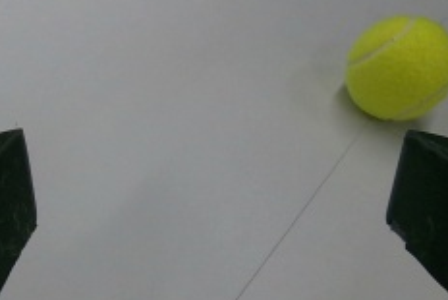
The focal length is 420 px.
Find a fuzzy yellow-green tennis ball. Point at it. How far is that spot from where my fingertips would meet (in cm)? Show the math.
Where the fingertips would meet: pixel (203, 169), depth: about 10.8 cm
Fuzzy yellow-green tennis ball: pixel (402, 57), depth: about 25.1 cm
Ahead = object depth - fingertip depth = 25.1 - 10.8 = 14.3 cm
Right of the fingertips: about 12.6 cm
Down from the fingertips: about -7.4 cm
Distance = sqrt(ahead^2 + right^2 + down^2) = sqrt(14.3^2 + 12.6^2 + (-7.4)^2) = 20.4 cm
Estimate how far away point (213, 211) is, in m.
0.231
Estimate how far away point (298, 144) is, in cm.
27.1
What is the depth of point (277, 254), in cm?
22.2
